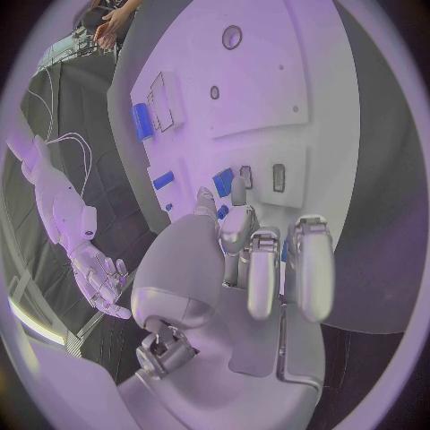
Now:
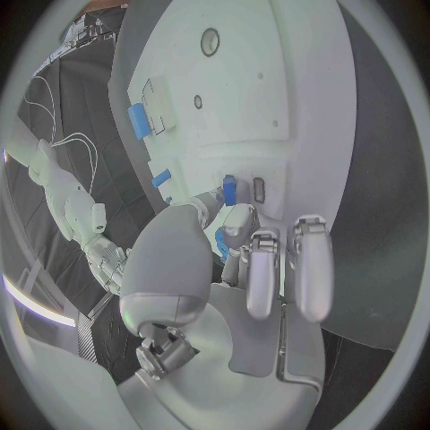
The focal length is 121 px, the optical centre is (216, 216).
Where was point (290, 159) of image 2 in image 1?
[309, 143]
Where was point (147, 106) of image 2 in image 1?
[153, 104]
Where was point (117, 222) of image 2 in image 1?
[110, 238]
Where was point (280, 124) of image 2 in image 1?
[300, 110]
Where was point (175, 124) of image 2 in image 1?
[183, 120]
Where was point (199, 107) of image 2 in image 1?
[215, 97]
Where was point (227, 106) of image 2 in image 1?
[247, 94]
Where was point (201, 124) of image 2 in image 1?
[215, 116]
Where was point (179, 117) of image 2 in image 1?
[189, 112]
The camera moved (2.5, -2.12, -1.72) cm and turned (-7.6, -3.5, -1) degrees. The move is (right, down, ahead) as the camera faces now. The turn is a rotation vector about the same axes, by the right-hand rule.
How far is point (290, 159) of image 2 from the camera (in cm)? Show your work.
In image 1: (309, 143)
Lens distortion: too large to triangulate
Depth by eye ≈ 8.5 cm
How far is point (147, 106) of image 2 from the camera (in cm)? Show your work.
In image 1: (153, 104)
Lens distortion: too large to triangulate
Depth by eye ≈ 15.5 cm
